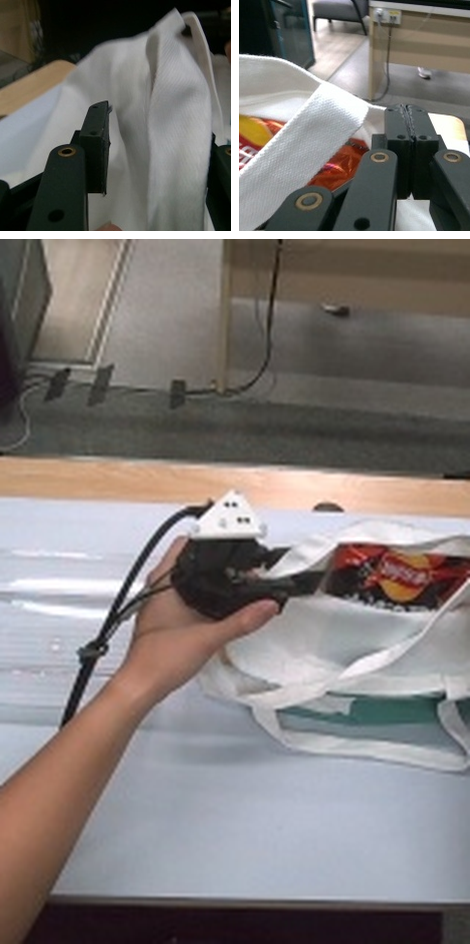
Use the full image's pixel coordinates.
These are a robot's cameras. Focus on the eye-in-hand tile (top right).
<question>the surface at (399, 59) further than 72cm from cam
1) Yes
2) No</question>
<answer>1)</answer>
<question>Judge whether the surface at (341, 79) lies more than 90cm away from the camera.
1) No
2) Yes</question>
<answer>2)</answer>
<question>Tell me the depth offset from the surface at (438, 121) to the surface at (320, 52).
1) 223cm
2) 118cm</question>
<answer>1)</answer>
